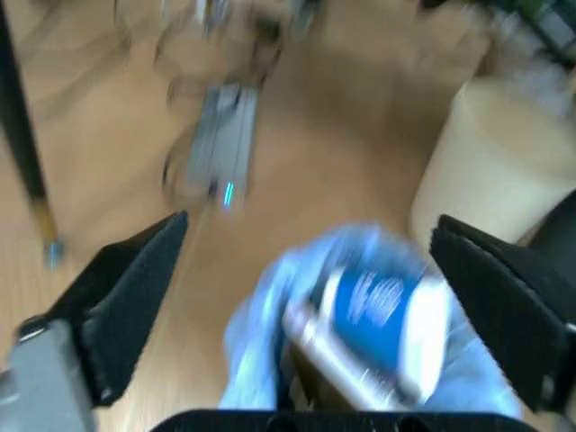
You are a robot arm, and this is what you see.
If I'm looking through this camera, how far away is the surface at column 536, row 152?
58.9 cm.

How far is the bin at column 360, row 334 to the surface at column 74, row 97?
85.0 cm.

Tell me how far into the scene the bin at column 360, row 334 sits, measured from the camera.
30.5 cm.

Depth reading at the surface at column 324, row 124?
86.3 cm.

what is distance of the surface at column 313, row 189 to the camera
72.5 cm.

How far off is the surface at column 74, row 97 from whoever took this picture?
76.0 cm.

